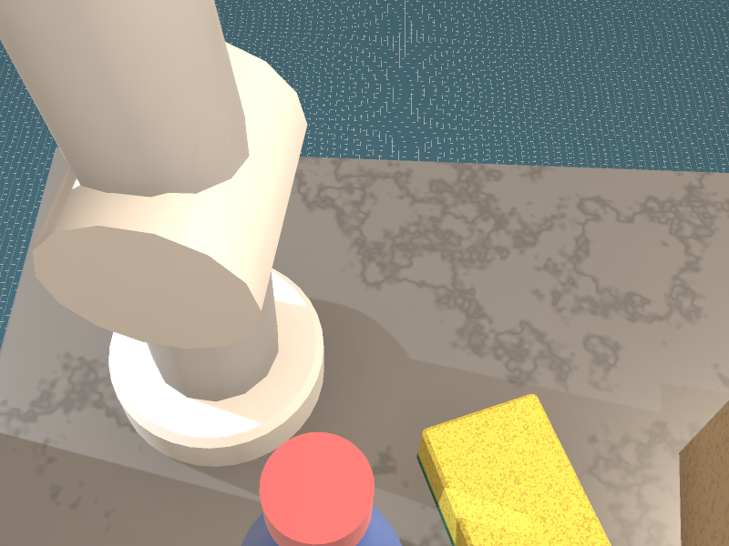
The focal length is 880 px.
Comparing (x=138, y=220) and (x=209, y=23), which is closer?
(x=209, y=23)

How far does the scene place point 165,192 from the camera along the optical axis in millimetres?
304

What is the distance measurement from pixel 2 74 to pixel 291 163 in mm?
1588

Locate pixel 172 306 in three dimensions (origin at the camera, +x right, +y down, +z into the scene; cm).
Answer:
(-7.4, 1.3, 33.7)

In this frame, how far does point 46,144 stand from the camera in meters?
1.654

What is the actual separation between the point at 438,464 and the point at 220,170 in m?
0.201

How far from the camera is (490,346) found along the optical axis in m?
0.512

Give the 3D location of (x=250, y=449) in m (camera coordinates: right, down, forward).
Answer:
(-0.059, 0.092, 0.453)

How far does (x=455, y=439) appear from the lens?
0.442 metres

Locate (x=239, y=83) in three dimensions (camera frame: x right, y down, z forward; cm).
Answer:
(-4.9, -7.4, 34.0)

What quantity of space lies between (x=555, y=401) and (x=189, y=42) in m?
0.314

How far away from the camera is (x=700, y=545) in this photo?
1.399ft

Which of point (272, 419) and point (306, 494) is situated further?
point (272, 419)

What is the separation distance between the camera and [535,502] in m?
0.426

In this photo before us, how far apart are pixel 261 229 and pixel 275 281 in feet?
0.535

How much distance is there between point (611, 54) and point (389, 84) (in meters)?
0.477

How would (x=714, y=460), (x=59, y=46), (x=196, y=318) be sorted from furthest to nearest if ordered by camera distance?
(x=714, y=460), (x=196, y=318), (x=59, y=46)

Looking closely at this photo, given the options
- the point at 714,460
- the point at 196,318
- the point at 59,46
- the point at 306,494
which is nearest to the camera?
the point at 306,494

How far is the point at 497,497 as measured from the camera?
0.427 m

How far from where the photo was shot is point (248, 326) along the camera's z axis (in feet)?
1.122

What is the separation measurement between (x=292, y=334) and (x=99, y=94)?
23.1cm

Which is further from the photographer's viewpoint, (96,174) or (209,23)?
(96,174)

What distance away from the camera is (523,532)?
16.45 inches
